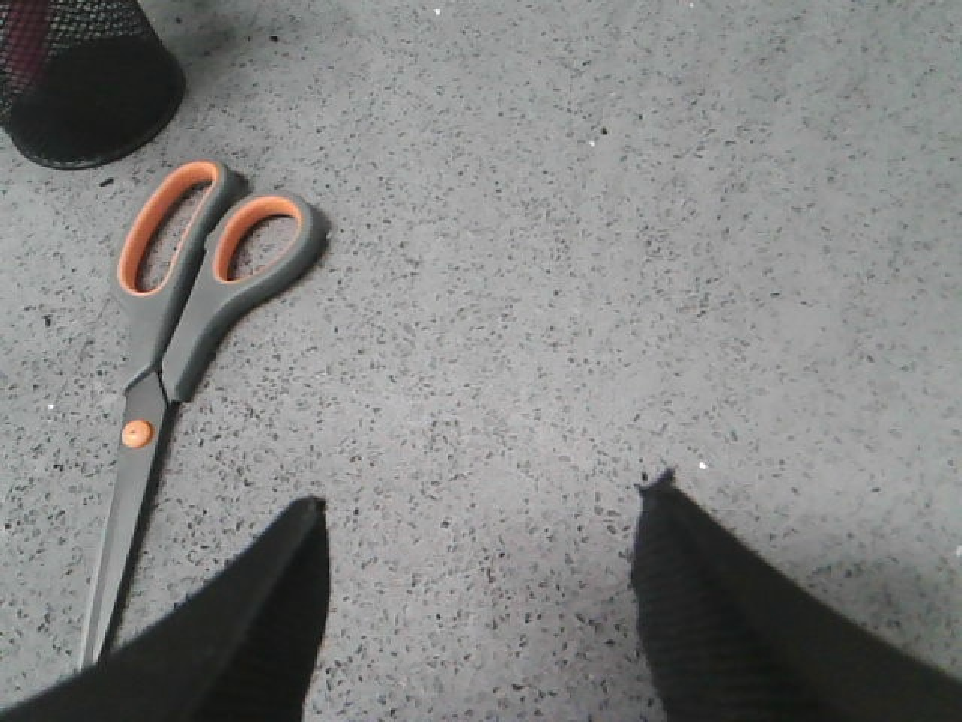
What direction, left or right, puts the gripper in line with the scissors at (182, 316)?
left

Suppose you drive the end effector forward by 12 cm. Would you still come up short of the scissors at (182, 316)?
Yes.

